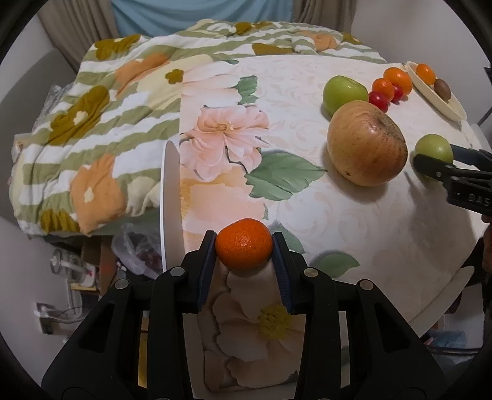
Q: Going by the photo, to move the apple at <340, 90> to where the tiny orange at <243, 245> is, would you go right or left?
A: Left
Q: Answer farther or closer: relative to the camera, which way must the apple move to reach the tiny orange at <243, 245>?
A: Closer
Q: Check this for me: is the tiny orange at <243, 245> narrower than 2cm?
A: No
Q: Tell me if the tiny orange at <243, 245> is up or down from the apple in this photo.
A: Down
